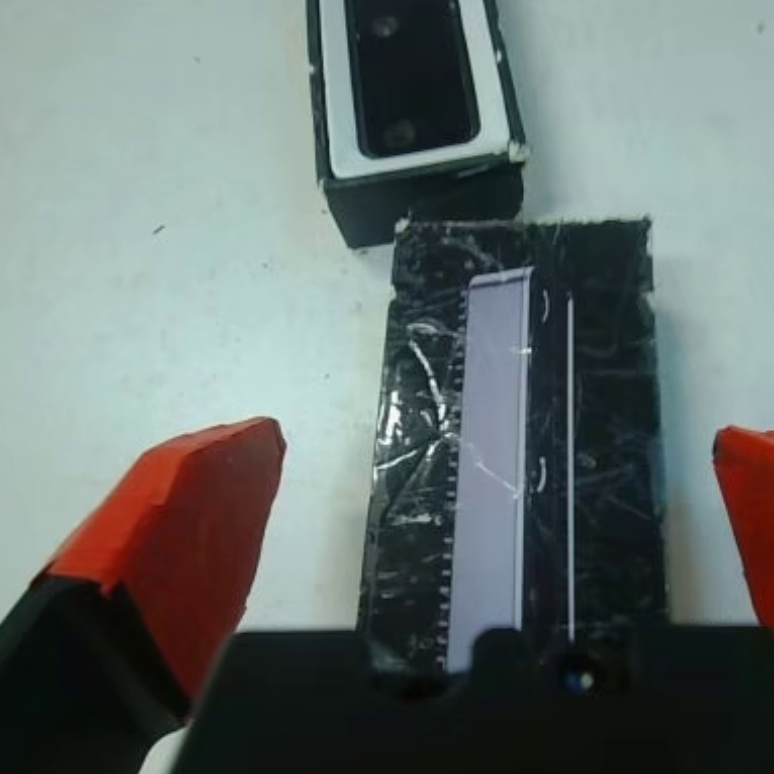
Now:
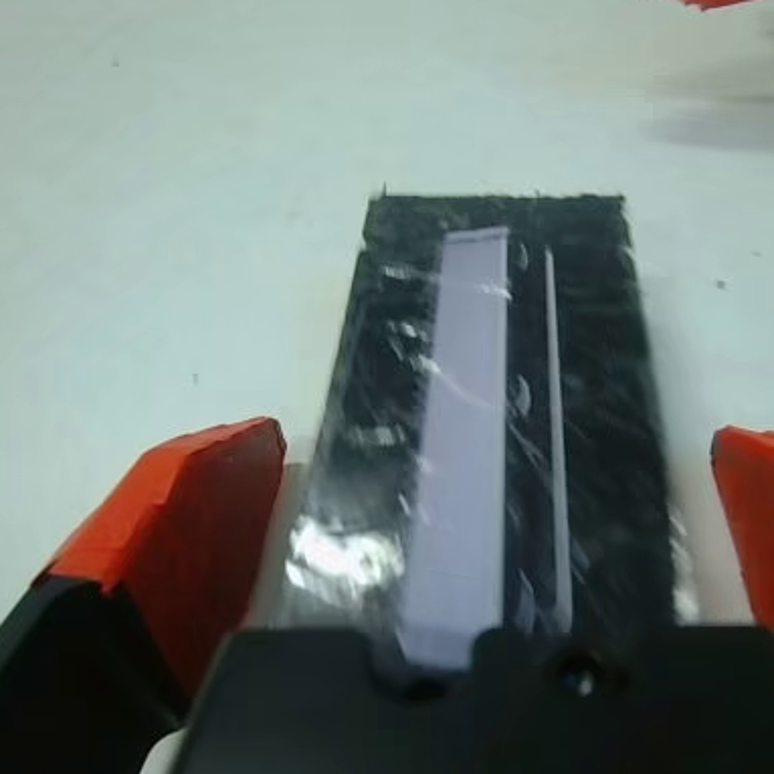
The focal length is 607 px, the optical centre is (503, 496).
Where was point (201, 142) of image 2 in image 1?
out of view
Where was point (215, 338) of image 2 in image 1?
[192, 69]
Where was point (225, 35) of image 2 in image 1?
out of view
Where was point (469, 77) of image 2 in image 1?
out of view
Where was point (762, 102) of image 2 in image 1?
out of view
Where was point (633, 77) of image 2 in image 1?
out of view
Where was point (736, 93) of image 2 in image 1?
out of view
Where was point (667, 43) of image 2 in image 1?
out of view
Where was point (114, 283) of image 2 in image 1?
[103, 47]
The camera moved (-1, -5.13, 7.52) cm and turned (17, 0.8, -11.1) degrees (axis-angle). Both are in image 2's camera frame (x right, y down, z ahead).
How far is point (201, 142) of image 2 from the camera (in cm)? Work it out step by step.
Same point in image 1: out of view, so can't triangulate
Depth ≈ 18.6 cm
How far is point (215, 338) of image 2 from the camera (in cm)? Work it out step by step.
Same point in image 1: (192, 69)
Lens distortion: small
Without the rotation = (192, 69) rotated by (-17, -0.8, 11.1) degrees = (289, 253)
Shift in y = 253 - 338 = -85 px
Pixels from centre = 253 - 496 = -243 px
Depth = (focal length · move down - pixels from centre · move ahead) / shift = (607 · (-5.13) - (-243) · 7.52) / (-85) = (-3113.91 - (-1827.36)) / (-85) = -1286.55 / (-85) = 15.1 cm
